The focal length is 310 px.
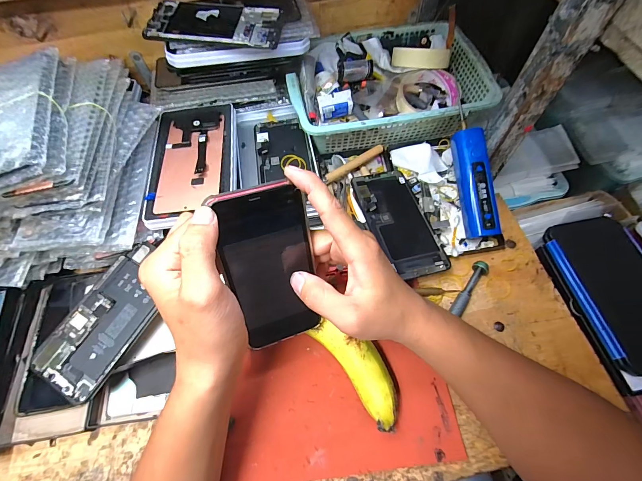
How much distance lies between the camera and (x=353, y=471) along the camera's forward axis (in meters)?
0.286

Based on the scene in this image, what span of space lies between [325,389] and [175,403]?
14.9cm

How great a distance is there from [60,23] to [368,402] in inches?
22.30

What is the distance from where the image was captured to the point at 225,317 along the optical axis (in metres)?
0.208

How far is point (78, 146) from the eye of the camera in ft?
0.968

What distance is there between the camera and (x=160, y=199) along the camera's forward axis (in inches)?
13.92

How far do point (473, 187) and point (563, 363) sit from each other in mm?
206

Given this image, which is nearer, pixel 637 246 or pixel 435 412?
pixel 435 412

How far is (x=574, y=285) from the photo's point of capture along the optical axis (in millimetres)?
357

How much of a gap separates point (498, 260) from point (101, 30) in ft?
1.910

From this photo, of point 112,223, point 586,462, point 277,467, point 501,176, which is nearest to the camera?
point 586,462

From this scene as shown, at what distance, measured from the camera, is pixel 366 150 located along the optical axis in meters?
0.442

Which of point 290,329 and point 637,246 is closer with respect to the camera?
point 290,329

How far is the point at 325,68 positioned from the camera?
0.467 meters

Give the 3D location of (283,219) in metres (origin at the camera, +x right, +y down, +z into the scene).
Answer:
(-0.030, -0.017, 0.251)

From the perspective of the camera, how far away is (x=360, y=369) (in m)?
0.293

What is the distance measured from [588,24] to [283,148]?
1.051ft

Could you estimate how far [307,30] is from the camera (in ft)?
1.228

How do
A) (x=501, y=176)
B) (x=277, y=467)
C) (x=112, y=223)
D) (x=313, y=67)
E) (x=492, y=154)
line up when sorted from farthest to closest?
(x=501, y=176) → (x=313, y=67) → (x=492, y=154) → (x=112, y=223) → (x=277, y=467)

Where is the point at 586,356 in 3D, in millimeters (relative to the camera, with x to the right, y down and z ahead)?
(273, 120, 323)

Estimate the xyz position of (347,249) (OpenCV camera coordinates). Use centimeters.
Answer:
(2.1, 0.7, 24.4)

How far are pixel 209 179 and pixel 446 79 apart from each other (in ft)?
1.157

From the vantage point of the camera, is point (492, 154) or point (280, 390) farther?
point (492, 154)
